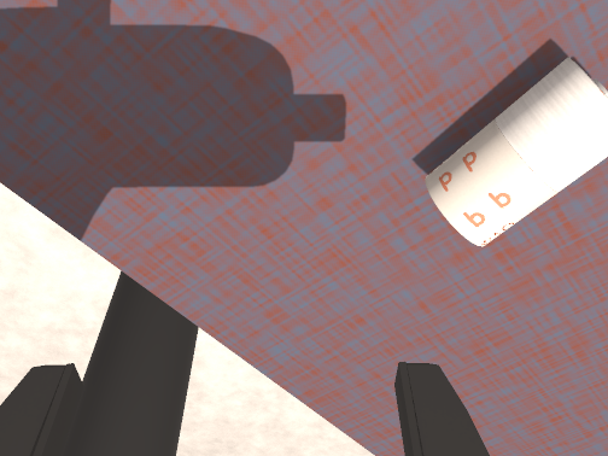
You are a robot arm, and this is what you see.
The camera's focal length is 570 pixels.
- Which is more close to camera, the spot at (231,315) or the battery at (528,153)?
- That's the battery at (528,153).
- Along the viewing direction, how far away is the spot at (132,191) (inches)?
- 8.8 in.
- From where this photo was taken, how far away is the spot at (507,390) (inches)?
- It's about 12.0 in away.
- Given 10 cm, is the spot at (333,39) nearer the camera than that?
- No.
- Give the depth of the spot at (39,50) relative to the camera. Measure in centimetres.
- Somewhere near 18.7 cm.
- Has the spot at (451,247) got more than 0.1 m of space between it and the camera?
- Yes.
